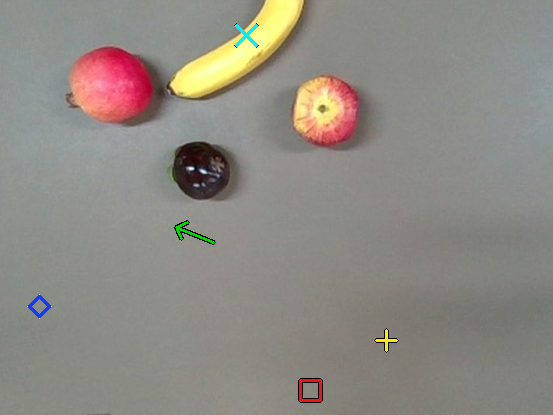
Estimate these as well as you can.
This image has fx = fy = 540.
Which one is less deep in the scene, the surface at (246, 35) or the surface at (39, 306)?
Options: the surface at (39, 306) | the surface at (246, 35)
the surface at (246, 35)
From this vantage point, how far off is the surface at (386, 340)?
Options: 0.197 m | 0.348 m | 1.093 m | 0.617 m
0.617 m
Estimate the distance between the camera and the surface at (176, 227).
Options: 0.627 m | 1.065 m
0.627 m
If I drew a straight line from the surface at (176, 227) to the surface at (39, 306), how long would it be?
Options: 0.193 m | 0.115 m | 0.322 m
0.193 m
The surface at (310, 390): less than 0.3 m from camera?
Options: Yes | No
No
